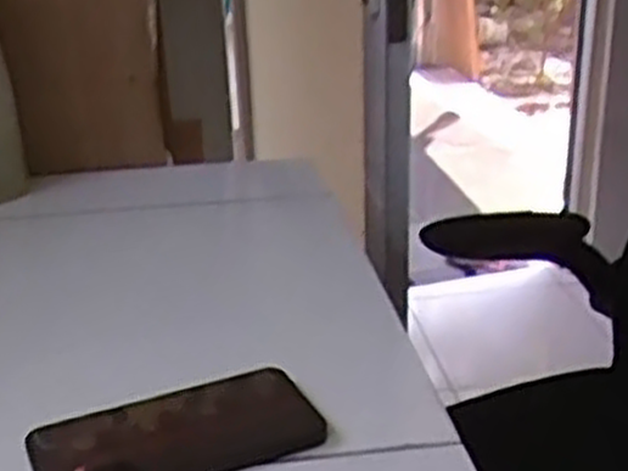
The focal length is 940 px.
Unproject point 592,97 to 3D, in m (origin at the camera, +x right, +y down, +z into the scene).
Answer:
(0.632, -0.313, 2.154)

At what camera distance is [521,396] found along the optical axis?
1190 mm

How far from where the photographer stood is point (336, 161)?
1762mm

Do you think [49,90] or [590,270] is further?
[590,270]

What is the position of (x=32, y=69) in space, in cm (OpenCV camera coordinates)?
(-27.8, -16.4, 91.4)

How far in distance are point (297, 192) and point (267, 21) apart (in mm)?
894

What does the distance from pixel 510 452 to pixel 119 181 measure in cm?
61.9

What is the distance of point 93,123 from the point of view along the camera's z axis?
946 mm

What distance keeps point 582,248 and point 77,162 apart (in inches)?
24.31

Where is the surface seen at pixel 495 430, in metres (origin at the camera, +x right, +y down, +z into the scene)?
(0.230, 0.246, 1.192)

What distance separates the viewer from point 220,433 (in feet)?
1.744

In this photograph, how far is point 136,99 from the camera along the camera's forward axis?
0.941m

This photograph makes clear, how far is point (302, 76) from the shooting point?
5.487 feet

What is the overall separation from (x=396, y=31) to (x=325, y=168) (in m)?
0.771

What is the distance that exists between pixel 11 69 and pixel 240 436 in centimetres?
53.8

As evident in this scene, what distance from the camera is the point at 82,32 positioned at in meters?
0.905

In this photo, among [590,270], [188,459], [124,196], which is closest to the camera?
[188,459]

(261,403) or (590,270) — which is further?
(590,270)

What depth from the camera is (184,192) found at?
2.823 ft

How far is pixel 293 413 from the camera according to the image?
0.553 meters

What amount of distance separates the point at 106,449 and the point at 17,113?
0.502m

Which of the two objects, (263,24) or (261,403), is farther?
(263,24)

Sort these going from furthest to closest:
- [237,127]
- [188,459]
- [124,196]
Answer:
[237,127], [124,196], [188,459]
